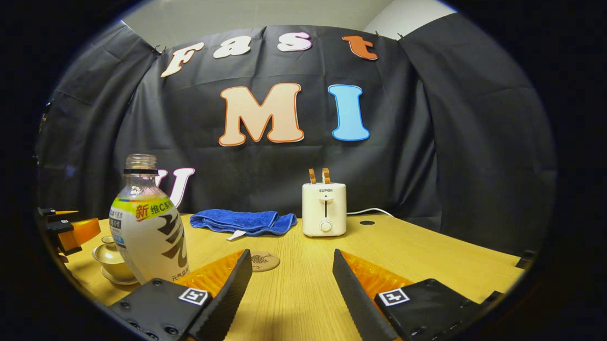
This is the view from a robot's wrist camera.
Measured from the camera, the round coaster at pixel (264, 261) is 320 mm away.
In this image, the depth of point (198, 255) is roughly 309 mm.
In terms of distance to the camera, between point (355, 125) and point (291, 221) the larger belongs to point (355, 125).
The estimated depth of point (354, 111) from the camera is 756 mm.
Point (434, 208) sits 773 mm from the camera.
The depth of point (360, 226) is 588 mm.
Point (404, 257) has a depth from the camera of 302 mm.
The round coaster at pixel (264, 261) and point (434, 208) sit about 946 mm from each other.
